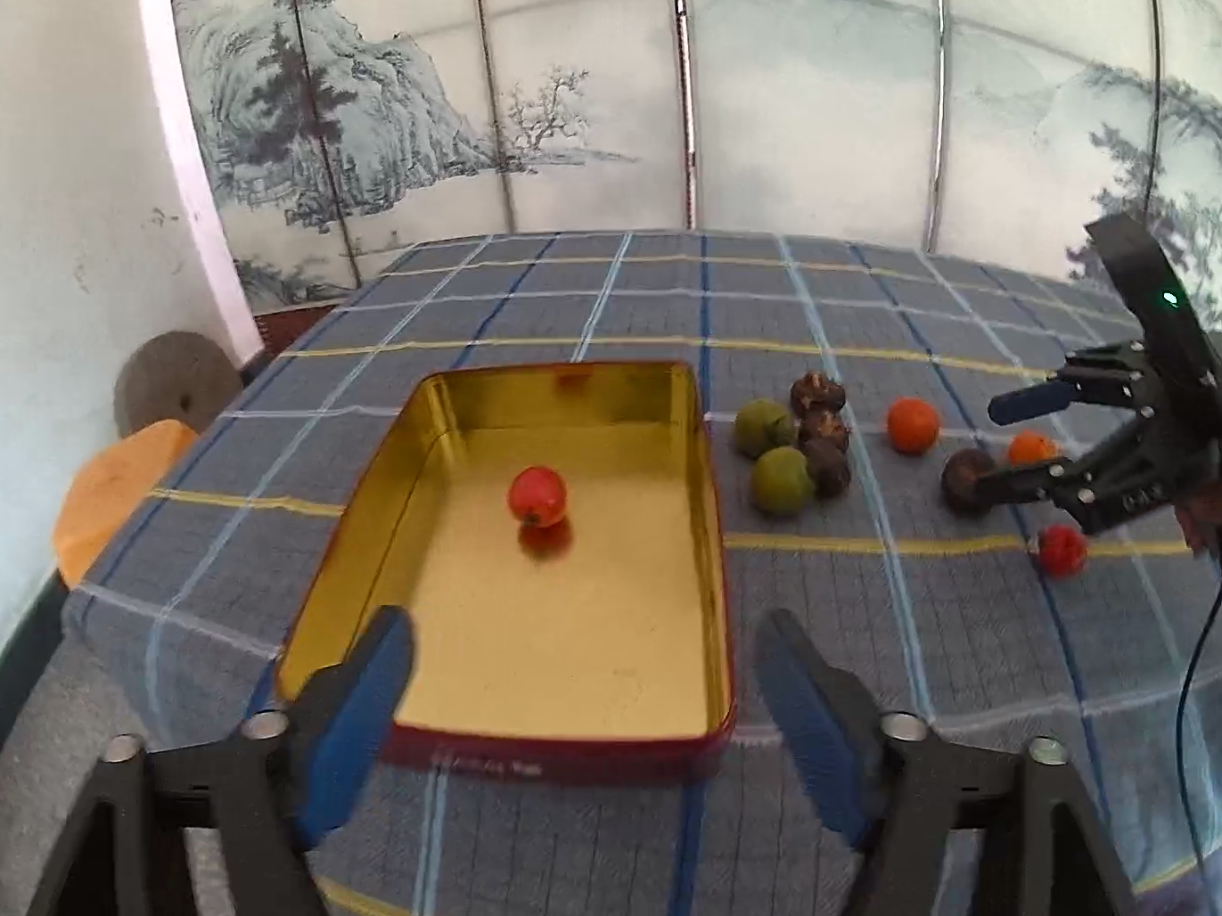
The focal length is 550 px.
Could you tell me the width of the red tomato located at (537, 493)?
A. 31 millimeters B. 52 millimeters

A

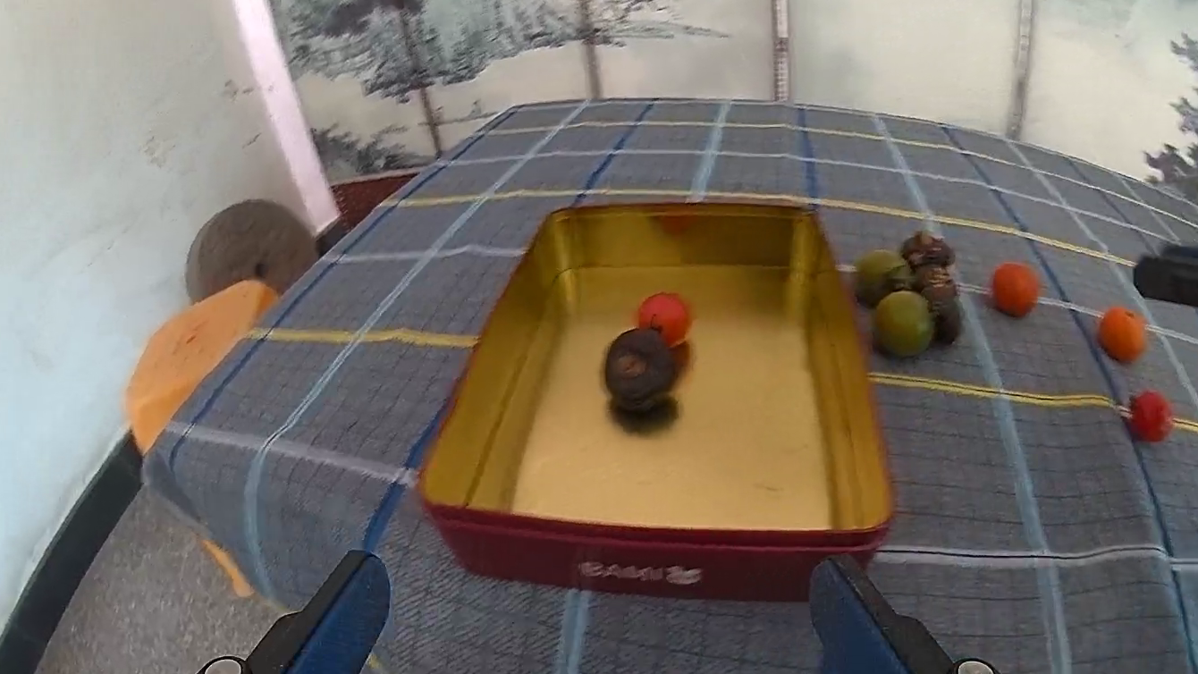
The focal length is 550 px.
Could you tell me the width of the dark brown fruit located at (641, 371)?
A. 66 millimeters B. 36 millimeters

B

